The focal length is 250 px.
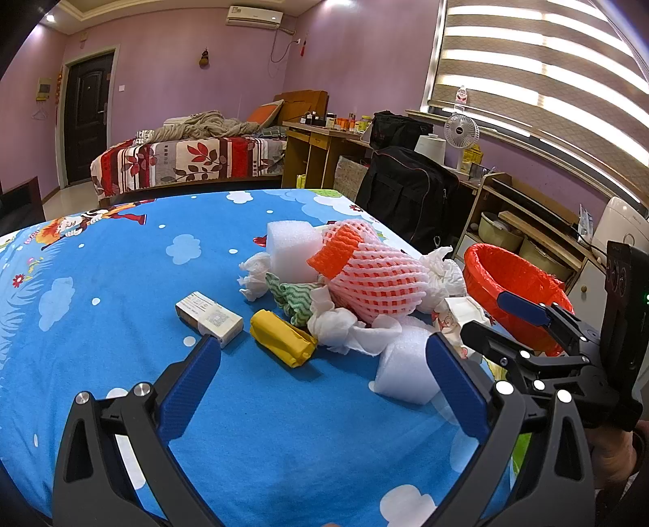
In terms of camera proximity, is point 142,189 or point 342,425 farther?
point 142,189

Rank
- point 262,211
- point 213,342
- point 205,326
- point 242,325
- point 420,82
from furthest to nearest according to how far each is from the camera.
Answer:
point 420,82, point 262,211, point 242,325, point 205,326, point 213,342

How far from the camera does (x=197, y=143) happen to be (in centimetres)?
177.4

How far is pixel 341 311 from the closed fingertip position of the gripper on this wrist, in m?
0.078

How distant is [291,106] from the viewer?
252.6 centimetres

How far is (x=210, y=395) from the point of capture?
164mm

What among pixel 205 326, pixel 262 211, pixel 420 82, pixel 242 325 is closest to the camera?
pixel 205 326

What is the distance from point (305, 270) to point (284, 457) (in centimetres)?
18.4

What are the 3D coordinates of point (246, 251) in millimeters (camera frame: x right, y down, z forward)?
(-108, -22, 343)

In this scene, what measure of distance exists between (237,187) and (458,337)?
8.297 ft

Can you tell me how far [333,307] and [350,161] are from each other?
4.549 ft

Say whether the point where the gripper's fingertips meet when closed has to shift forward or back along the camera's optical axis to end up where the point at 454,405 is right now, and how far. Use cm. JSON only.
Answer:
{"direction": "back", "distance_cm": 5.6}

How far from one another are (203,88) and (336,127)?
89.27 inches

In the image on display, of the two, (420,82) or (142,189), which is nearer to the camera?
(420,82)

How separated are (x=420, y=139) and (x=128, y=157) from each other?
2.194 m

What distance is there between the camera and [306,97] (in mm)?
2220

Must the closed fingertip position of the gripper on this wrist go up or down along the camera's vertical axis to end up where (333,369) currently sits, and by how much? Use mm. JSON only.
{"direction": "down", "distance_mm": 56}

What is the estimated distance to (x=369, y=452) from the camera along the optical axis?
14.6 cm

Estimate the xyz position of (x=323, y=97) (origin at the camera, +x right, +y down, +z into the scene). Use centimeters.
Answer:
(0.6, -165.8, 204.5)

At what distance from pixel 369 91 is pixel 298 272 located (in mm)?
1954

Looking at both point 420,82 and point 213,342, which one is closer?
point 213,342

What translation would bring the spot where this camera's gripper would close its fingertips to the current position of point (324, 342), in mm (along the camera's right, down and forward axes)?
(1, 29, 73)

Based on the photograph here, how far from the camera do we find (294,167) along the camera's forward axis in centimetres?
221.2

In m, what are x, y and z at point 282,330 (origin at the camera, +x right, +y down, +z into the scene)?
(-0.033, 0.052, 0.197)

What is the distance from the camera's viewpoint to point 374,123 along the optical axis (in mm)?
1151

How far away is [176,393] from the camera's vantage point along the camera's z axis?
0.215ft

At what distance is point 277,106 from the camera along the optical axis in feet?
8.824
